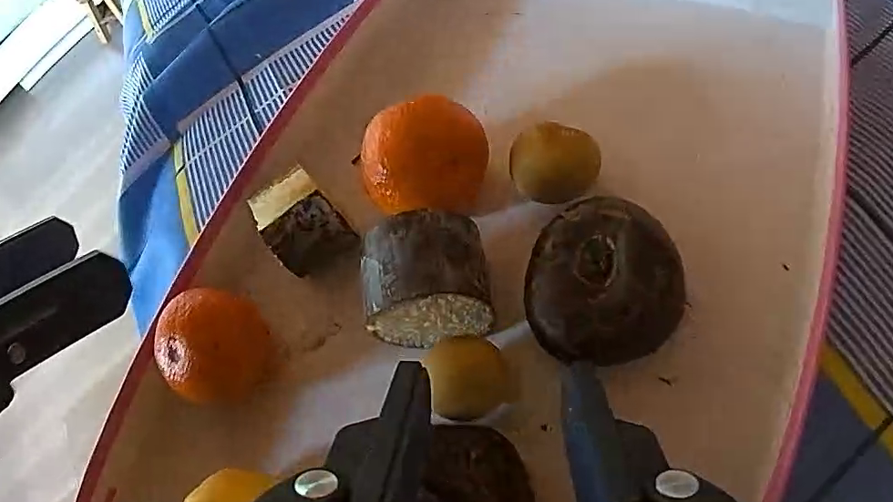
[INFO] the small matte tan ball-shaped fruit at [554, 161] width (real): 2.8 cm
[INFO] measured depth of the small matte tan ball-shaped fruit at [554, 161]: 16.4 cm
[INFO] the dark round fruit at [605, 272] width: 4.1 cm
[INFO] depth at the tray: 19.6 cm
